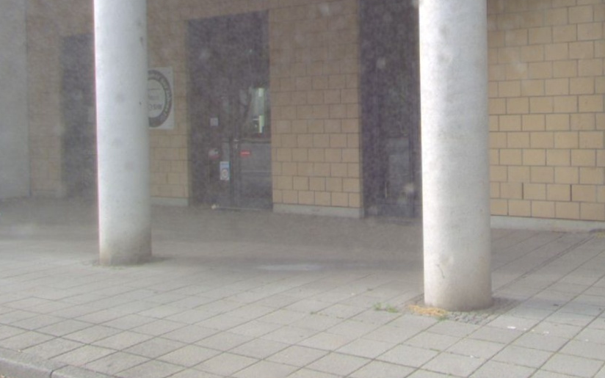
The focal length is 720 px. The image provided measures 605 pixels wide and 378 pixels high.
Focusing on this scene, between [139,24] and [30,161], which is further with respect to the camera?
[30,161]

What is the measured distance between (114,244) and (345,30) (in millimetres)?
4413

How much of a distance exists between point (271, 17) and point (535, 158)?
4.57m

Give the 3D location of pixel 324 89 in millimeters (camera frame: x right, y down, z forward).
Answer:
(322, -1373, 10347)

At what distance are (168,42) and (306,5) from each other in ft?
9.70

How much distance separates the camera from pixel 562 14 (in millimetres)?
8055

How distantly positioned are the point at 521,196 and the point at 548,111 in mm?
1046

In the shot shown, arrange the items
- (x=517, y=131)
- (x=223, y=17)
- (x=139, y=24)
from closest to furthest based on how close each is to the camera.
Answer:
1. (x=139, y=24)
2. (x=517, y=131)
3. (x=223, y=17)

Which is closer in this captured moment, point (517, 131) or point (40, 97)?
point (517, 131)

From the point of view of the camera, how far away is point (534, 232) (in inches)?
333

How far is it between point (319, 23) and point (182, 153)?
11.2 feet

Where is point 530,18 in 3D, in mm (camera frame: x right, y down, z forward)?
(2746, -1965, 8302)

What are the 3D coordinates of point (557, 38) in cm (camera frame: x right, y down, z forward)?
(302, -170, 813)

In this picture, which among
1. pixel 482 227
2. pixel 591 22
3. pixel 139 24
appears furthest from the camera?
pixel 591 22

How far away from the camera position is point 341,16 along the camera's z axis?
10.0 m

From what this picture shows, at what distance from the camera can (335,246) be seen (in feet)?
26.6

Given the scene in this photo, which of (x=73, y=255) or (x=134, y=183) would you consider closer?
(x=134, y=183)

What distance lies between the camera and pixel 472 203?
504cm

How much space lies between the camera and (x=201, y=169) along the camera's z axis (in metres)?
12.4

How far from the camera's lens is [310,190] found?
1060 cm

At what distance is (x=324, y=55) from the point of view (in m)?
10.3

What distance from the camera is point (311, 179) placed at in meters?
10.6

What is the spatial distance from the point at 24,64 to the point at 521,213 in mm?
10458
